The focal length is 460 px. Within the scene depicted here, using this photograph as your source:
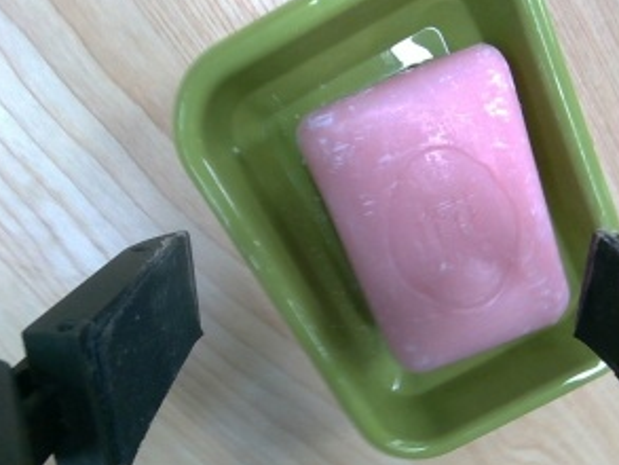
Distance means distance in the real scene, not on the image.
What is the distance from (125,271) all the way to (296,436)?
115 millimetres

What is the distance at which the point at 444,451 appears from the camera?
132 mm

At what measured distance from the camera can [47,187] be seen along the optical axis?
0.15m

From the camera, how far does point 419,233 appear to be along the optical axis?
0.11 m

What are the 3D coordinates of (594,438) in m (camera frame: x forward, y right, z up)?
(0.169, 0.114, -0.082)

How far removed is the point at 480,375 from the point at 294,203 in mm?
79

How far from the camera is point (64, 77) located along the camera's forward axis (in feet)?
0.46

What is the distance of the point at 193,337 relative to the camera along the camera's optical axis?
101mm

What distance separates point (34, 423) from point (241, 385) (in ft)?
0.34

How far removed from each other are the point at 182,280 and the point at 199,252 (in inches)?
2.23

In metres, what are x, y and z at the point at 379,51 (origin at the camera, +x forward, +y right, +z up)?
(0.126, 0.019, 0.050)

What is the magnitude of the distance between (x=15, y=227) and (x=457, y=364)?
14.4cm

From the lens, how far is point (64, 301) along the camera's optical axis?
7.3 centimetres

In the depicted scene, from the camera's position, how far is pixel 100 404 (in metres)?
0.07

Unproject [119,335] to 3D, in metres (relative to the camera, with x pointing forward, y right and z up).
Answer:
(0.072, -0.028, -0.015)

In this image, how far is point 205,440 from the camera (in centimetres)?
17.1

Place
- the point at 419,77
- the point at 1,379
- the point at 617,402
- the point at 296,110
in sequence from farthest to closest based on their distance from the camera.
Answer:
the point at 617,402
the point at 296,110
the point at 419,77
the point at 1,379

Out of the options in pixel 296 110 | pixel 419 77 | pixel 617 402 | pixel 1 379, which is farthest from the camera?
pixel 617 402

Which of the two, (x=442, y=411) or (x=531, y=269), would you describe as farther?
(x=442, y=411)

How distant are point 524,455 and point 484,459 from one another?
0.65 inches

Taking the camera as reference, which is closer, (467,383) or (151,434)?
(467,383)

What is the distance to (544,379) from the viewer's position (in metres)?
0.13

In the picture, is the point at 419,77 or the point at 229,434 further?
the point at 229,434
